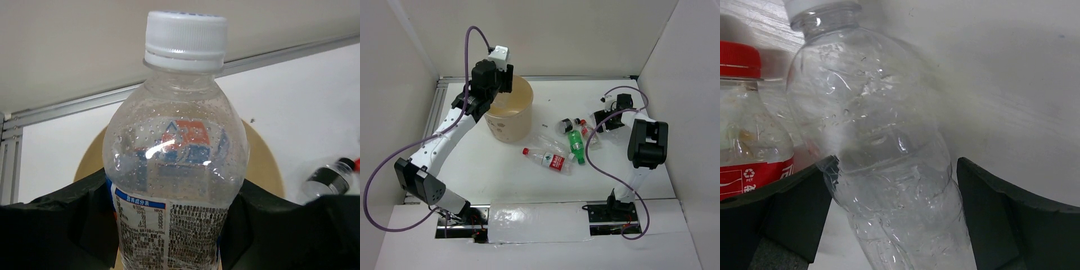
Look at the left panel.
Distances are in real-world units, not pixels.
Question: The point at (77, 118) and the point at (295, 105): distance? No need to be exact.
Answer: The real-world distance between the point at (77, 118) and the point at (295, 105) is approximately 551 millimetres.

Question: Is the point at (77, 118) more in the foreground than the point at (306, 231)?
Answer: no

Question: From this vantage point, how far off is the point at (295, 105)? No need to be exact.
Answer: Judging by eye, the point at (295, 105) is 538 millimetres from the camera.

Question: What distance separates the point at (306, 231) from the point at (284, 56)? No need to be exact.
Answer: The point at (306, 231) and the point at (284, 56) are 679 millimetres apart.

Question: What's nearer the camera in this picture, the point at (257, 61) or the point at (198, 230)?
Answer: Of the point at (257, 61) and the point at (198, 230), the lower depth value goes to the point at (198, 230).

